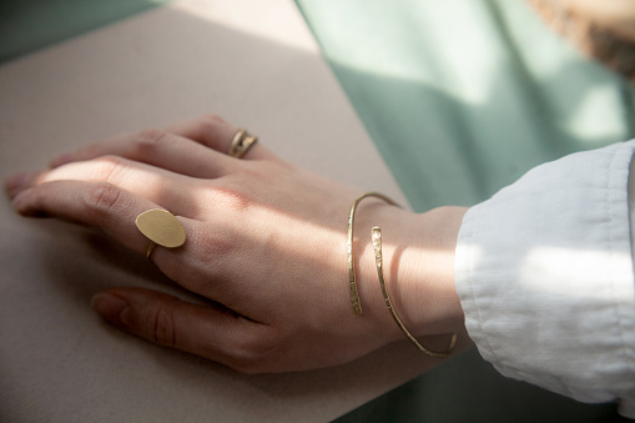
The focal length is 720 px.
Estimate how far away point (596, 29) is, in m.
0.365
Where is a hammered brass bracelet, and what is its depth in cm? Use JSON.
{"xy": [381, 275], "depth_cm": 27.7}
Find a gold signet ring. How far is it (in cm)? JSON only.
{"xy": [160, 228], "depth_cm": 28.6}
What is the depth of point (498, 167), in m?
0.345
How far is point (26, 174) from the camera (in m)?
0.325
